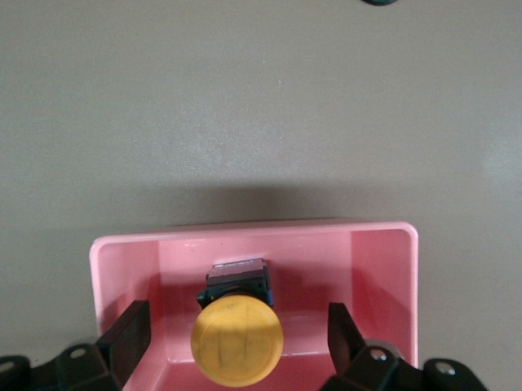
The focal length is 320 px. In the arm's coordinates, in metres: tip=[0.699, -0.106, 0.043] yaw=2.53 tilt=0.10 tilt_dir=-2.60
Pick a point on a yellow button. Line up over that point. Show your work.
Yellow button: at (237, 340)
Going straight down, the gripper lands at: (242, 311)
Gap right in the picture: about -0.001 m
Gap up in the picture: about 0.002 m
Picture right, in the arm's axes = (cos(yaw), sin(yaw)) = (cos(2.53), sin(2.53)) = (-0.819, 0.574)
Picture up, in the arm's axes = (-sin(yaw), cos(yaw)) = (-0.574, -0.819)
Move = gap right * picture right + gap up * picture up = -0.001 * (-0.819, 0.574) + 0.002 * (-0.574, -0.819) = (0.000, -0.002) m
Goal = tip + move = (0.699, -0.106) + (0.000, -0.002) = (0.699, -0.108) m
Length of the move = sqrt(0.000^2 + (-0.002)^2) = 0.002 m
Lined up before moving (within 0.02 m)? 0.002 < 0.02, so yes
